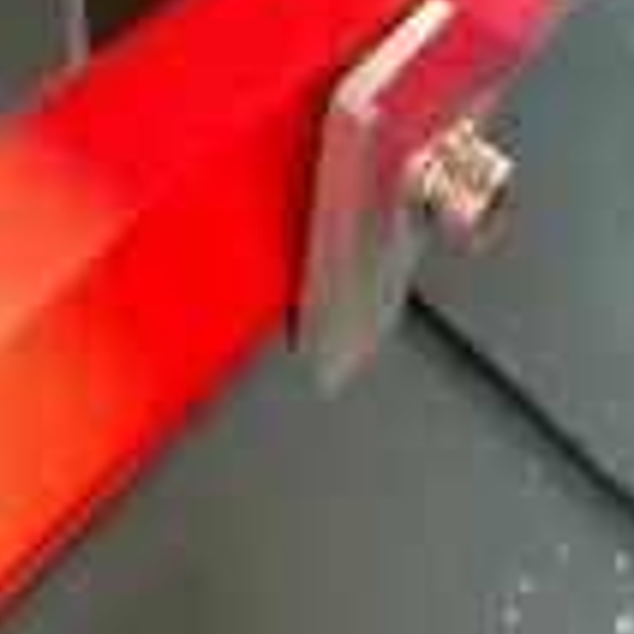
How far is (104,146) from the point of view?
116 millimetres

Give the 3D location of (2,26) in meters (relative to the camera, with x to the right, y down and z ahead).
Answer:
(-0.087, -0.061, 0.254)

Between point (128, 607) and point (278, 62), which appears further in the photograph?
point (128, 607)

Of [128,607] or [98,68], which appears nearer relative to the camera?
[98,68]

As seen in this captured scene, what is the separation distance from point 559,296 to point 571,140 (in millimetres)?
38

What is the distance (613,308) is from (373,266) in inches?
8.13

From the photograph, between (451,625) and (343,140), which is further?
(451,625)

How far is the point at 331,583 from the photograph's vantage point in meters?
0.29

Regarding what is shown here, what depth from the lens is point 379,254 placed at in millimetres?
126

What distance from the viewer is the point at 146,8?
5.66 inches

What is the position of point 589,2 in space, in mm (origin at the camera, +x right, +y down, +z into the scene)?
(85, -74, 320)

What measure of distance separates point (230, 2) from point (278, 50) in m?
0.01

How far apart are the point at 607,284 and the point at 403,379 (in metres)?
0.07

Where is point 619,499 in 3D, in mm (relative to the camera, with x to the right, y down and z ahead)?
(97, 45, 320)

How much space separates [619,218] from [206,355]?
0.22 meters

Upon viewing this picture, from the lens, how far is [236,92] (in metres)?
0.12

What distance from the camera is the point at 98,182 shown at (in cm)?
11.3

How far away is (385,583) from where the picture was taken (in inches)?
11.47

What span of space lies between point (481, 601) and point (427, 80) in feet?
0.65

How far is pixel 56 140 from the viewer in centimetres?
11.6

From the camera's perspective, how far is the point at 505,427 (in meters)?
0.33
